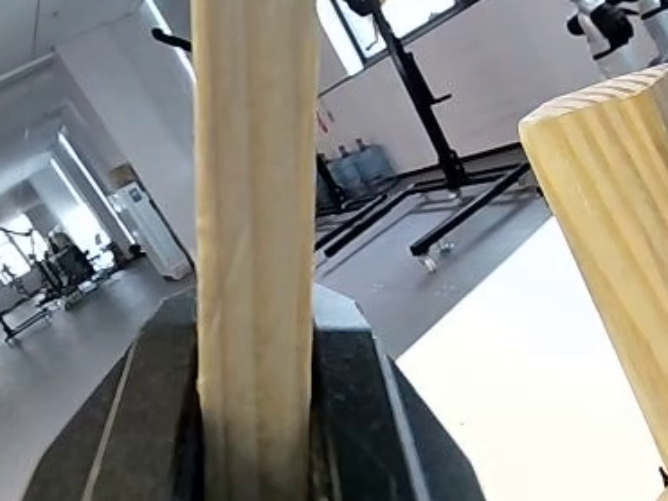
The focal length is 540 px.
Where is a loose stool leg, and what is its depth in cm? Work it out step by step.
Location: (254, 47)
Edges: (195, 210), (312, 210)
Size in pixels = 312 - 195 = 117 px
Physical size ≈ 1.3 cm
Distance from the camera = focal length × physical size / size in pixels = 540 × 1.3 / 117 = 6.0 cm
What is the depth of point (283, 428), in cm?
6.2
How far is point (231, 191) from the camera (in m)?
0.06
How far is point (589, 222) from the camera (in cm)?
14.2
